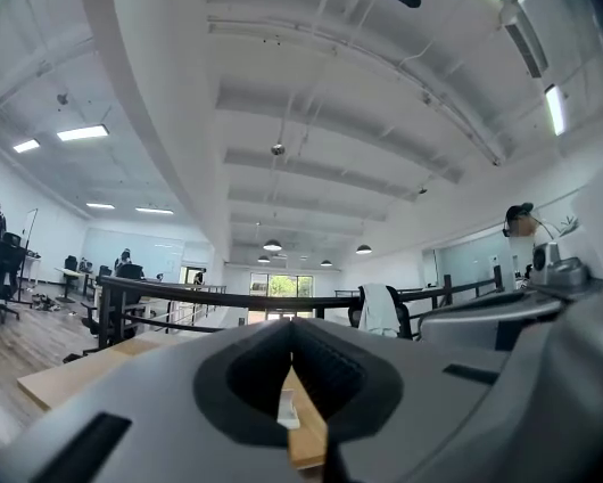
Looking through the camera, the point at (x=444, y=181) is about 3698mm away.
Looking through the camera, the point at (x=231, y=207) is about 5322mm away.
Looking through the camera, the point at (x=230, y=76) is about 1683mm away.
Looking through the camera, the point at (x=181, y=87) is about 1046mm away.
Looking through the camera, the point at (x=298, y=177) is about 4075mm away.
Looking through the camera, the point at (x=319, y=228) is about 6259mm away.
